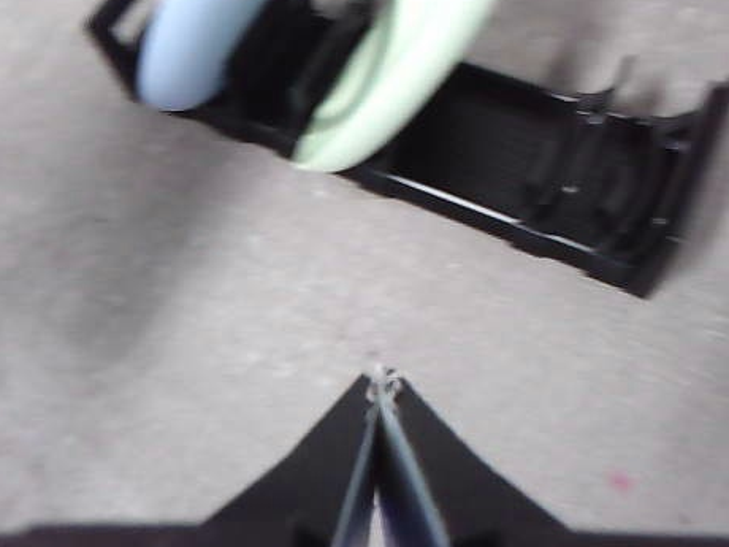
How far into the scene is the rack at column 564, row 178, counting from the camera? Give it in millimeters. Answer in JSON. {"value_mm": 439}
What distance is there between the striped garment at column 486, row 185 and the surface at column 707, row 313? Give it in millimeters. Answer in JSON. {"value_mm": null}
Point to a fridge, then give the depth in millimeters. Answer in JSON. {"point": null, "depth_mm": null}
